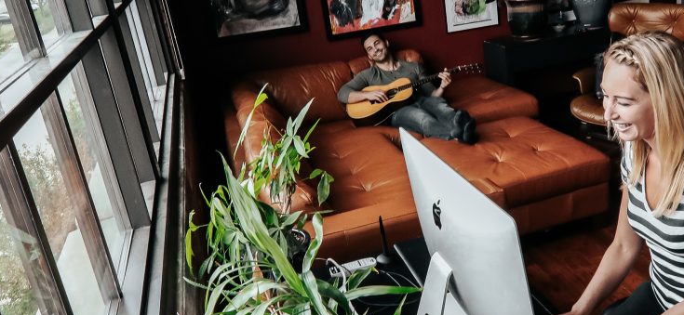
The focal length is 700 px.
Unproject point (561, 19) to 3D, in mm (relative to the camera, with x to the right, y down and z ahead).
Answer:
(1736, -1094, 5410)

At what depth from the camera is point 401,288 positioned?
1070 millimetres

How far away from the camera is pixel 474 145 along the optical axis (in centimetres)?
402

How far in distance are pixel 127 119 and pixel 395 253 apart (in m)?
1.00

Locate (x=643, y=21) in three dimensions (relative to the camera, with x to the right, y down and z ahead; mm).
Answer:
(2219, -1009, 4962)

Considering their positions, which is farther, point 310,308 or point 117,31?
point 117,31

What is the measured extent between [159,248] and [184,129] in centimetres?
158

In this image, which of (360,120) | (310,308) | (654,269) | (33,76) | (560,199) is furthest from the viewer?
(360,120)

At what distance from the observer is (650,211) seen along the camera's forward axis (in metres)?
1.61

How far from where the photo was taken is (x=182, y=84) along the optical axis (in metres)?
4.35

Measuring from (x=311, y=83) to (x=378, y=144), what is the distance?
3.12 feet

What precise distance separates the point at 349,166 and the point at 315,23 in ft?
5.17

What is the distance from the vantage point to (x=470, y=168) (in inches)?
144

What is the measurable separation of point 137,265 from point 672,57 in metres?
1.48

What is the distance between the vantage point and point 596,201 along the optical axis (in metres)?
3.60

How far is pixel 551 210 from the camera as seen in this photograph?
3.53 m

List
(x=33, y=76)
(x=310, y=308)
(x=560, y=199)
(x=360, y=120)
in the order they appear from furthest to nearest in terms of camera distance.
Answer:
(x=360, y=120) → (x=560, y=199) → (x=33, y=76) → (x=310, y=308)

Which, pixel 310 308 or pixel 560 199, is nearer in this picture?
pixel 310 308

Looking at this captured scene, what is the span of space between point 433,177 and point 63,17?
119 centimetres

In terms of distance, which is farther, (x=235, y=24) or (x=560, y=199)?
(x=235, y=24)

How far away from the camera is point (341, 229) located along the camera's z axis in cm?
304

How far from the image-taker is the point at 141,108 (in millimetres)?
2462

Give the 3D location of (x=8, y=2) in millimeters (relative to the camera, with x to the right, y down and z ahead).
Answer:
(-686, -321, 1592)
